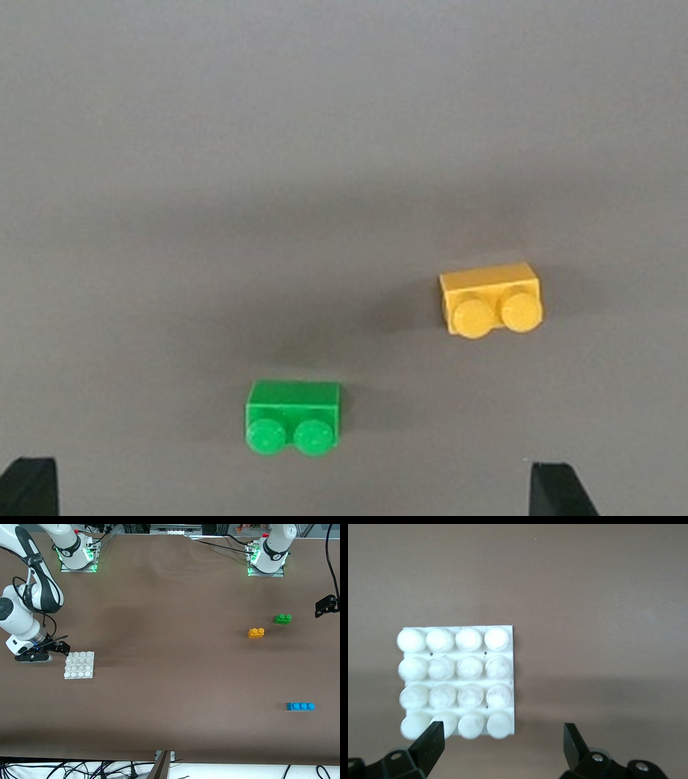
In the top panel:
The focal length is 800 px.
<question>How far does the green brick at pixel (294,418) sit to either side of the jaws? Give it in centimeters. Round it.</question>
<answer>3 to the left</answer>
